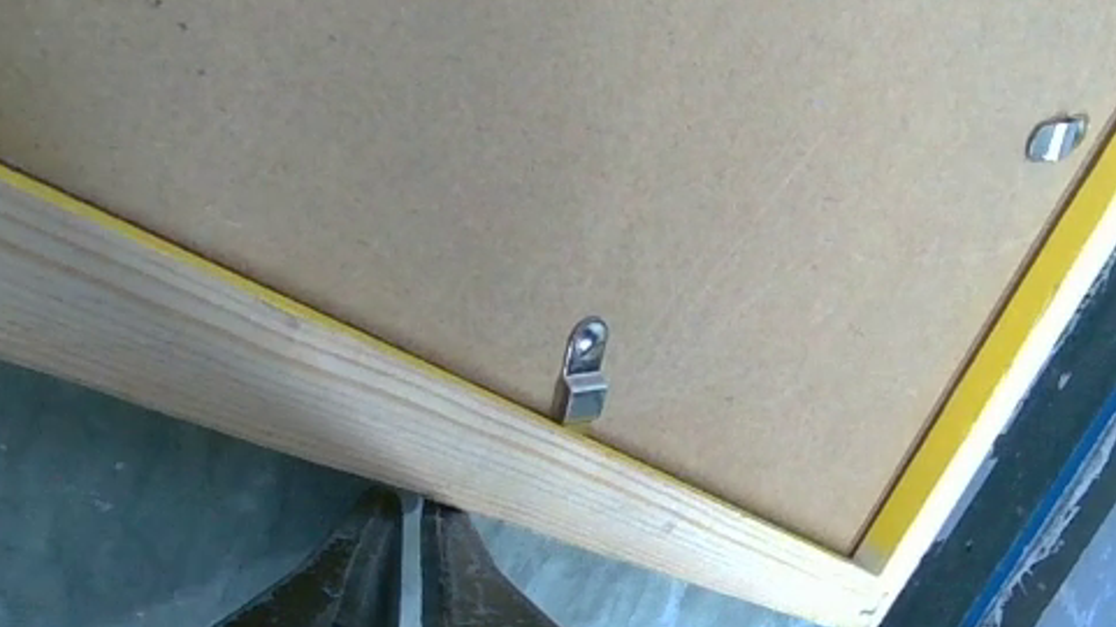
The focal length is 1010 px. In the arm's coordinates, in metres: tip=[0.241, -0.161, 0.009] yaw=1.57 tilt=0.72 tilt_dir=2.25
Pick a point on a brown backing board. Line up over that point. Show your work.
Brown backing board: at (511, 77)
Going straight down, the gripper lands at: (400, 495)
Gap right in the picture: about 0.016 m
Gap up in the picture: about 0.060 m
Picture right, in the arm's axes = (cos(yaw), sin(yaw)) = (cos(1.57), sin(1.57)) = (0.001, 1.000)
Picture up, in the arm's axes = (-sin(yaw), cos(yaw)) = (-1.000, 0.001)
Move = gap right * picture right + gap up * picture up = 0.016 * (0.001, 1.000) + 0.060 * (-1.000, 0.001) = (-0.060, 0.016) m
Target = tip + move = (0.241, -0.161) + (-0.060, 0.016) = (0.181, -0.145) m
Length of the move = sqrt((-0.060)^2 + 0.016^2) = 0.062 m
Lined up before moving (within 0.02 m)? 0.062 >= 0.02, so no
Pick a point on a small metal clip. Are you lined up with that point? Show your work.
Small metal clip: at (585, 384)
Going straight down, the gripper lands at: (400, 495)
Gap right in the picture: about 0.034 m
Gap up in the picture: about 0.010 m
Picture right, in the arm's axes = (cos(yaw), sin(yaw)) = (cos(1.57), sin(1.57)) = (0.001, 1.000)
Picture up, in the arm's axes = (-sin(yaw), cos(yaw)) = (-1.000, 0.001)
Move = gap right * picture right + gap up * picture up = 0.034 * (0.001, 1.000) + 0.010 * (-1.000, 0.001) = (-0.010, 0.034) m
Target = tip + move = (0.241, -0.161) + (-0.010, 0.034) = (0.231, -0.127) m
Length of the move = sqrt((-0.010)^2 + 0.034^2) = 0.035 m
Lined up (within 0.02 m)? 0.035 >= 0.02, so no
